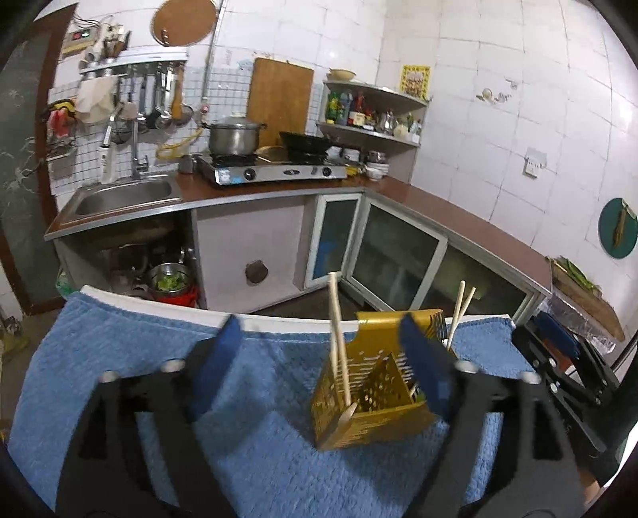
Camera-to-point 392,436 range?
(A) 122 millimetres (B) 233 millimetres
B

Distance of point 408,438 from the lens?
(A) 791 millimetres (B) 249 millimetres (C) 1411 millimetres (D) 444 millimetres
B

closer to camera: point 340,227 or point 186,320?
(A) point 340,227 (B) point 186,320
B

Figure out the depth difference between point 260,291 and the closer point 469,327
(A) 865 millimetres (B) 511 millimetres
A

